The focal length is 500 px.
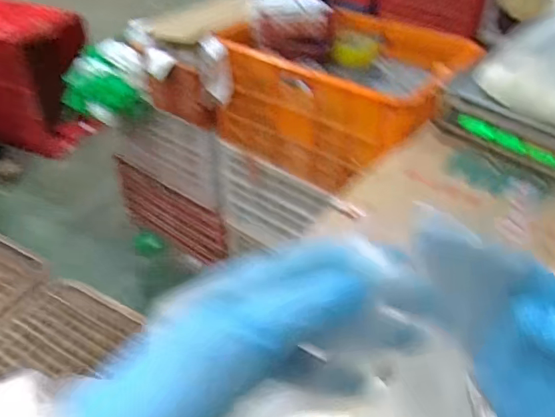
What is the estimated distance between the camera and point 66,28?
2065 millimetres

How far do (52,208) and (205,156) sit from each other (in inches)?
43.82

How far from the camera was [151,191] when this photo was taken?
189.3 cm

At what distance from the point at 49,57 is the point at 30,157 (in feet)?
1.496

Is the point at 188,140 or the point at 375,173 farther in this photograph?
the point at 188,140

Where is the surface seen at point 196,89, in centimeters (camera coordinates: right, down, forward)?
(-22.4, -32.9, 137.3)

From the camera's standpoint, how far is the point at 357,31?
4.341 ft

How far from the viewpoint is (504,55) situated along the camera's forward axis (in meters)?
0.950

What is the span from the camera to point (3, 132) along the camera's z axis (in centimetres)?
214.4

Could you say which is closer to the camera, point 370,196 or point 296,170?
point 370,196

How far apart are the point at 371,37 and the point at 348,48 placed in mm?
71

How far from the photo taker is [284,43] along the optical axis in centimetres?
127.6

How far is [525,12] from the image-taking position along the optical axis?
35.79 inches

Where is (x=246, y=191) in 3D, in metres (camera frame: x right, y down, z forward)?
(-0.098, -0.053, 1.548)

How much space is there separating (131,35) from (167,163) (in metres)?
0.459

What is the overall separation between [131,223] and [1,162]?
65.1 centimetres

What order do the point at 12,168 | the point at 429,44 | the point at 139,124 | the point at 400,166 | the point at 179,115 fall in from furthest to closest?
the point at 12,168
the point at 139,124
the point at 179,115
the point at 429,44
the point at 400,166

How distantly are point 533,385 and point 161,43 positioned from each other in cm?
134.3

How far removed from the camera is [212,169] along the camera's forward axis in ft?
5.217

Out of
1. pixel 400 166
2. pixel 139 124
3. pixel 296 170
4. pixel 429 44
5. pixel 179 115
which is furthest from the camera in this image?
pixel 139 124

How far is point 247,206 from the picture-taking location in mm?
1578

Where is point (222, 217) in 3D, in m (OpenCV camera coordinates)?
(-0.188, 0.031, 1.709)

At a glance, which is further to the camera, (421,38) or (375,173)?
(421,38)
